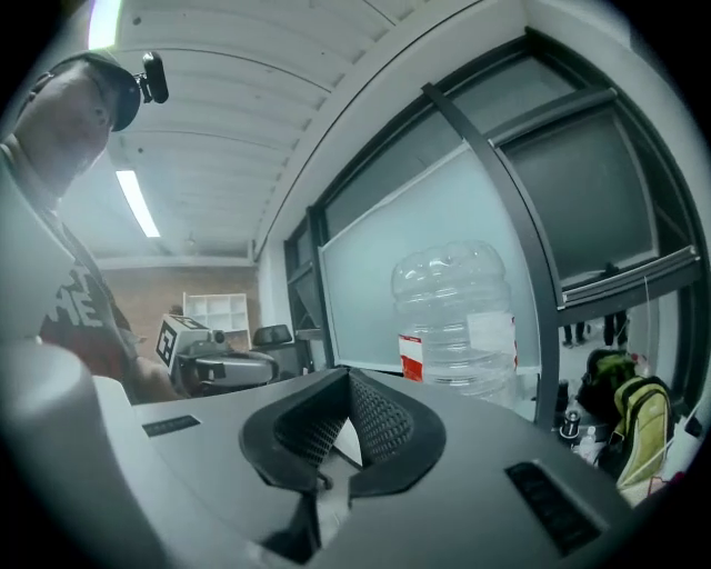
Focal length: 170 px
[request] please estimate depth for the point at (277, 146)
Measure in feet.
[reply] 4.2
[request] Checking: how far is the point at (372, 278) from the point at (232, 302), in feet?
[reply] 8.6
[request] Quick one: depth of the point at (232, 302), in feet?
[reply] 8.4
